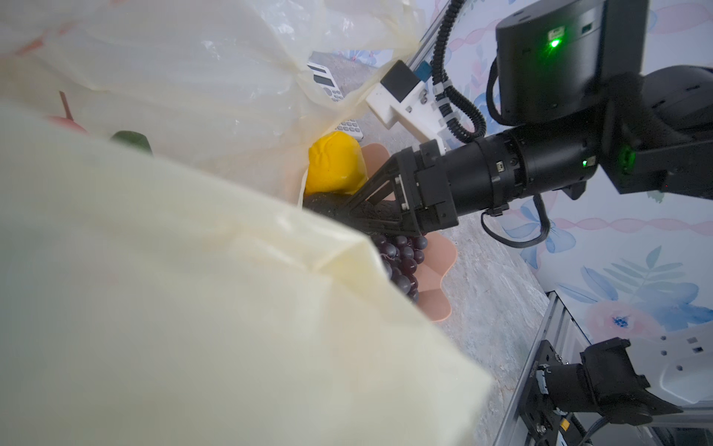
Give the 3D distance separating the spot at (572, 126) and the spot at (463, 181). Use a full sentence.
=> The spot at (572, 126) and the spot at (463, 181) sit about 3.2 inches from each other.
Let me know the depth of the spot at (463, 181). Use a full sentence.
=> The camera sees the spot at (463, 181) at a depth of 8.1 inches.
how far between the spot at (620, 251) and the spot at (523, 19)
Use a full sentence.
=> The distance separating the spot at (620, 251) and the spot at (523, 19) is roughly 26.0 inches.
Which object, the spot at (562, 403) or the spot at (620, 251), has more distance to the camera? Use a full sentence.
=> When the spot at (562, 403) and the spot at (620, 251) are compared by camera distance, the farther is the spot at (620, 251).
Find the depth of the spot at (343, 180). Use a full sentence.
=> The distance from the camera to the spot at (343, 180) comes out to 9.7 inches.
